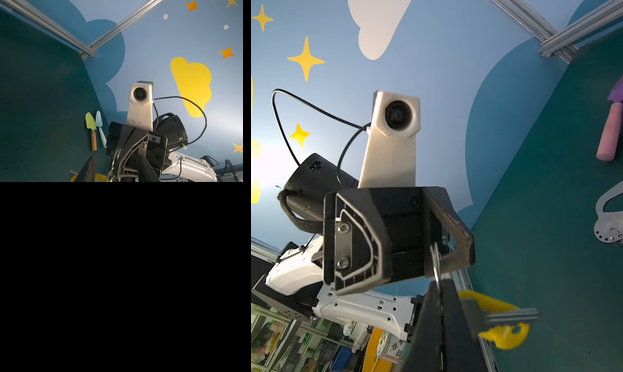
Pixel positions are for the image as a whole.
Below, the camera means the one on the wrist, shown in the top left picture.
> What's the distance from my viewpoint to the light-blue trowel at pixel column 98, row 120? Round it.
Estimated at 57 centimetres.
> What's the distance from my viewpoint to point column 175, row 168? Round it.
Estimated at 29 centimetres.
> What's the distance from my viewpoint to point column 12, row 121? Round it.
Estimated at 24 centimetres.
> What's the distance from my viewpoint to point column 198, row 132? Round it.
Estimated at 60 centimetres.
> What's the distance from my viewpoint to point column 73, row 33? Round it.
Estimated at 56 centimetres.
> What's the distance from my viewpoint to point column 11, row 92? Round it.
Estimated at 27 centimetres.
